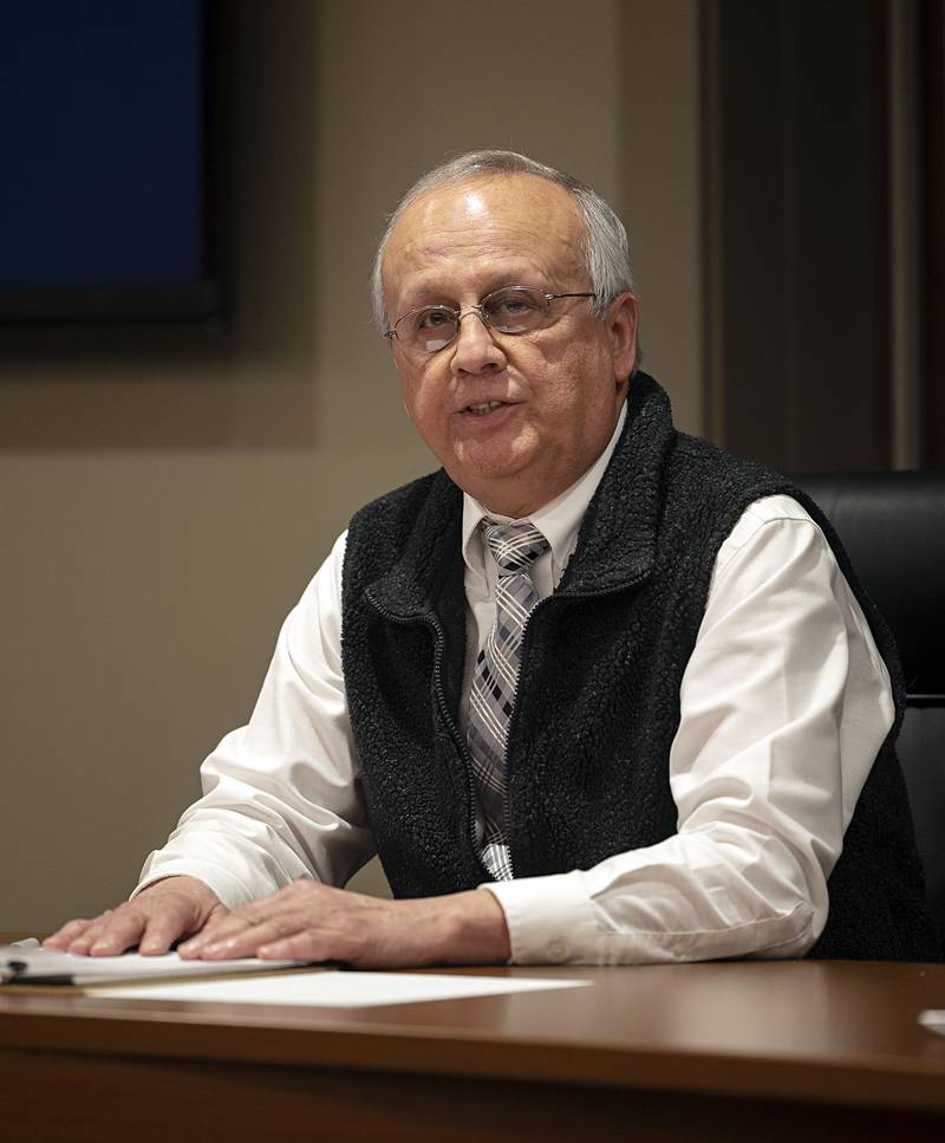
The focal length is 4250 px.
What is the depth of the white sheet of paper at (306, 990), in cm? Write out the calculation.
Edge pixels: (90, 990), (556, 990)
Physical size ≈ 26.2 cm
Apparent size = 556 - 90 = 466 px
Depth = focal length × physical size / apparent size = 4250 × 26.2 / 466 = 238.9 cm
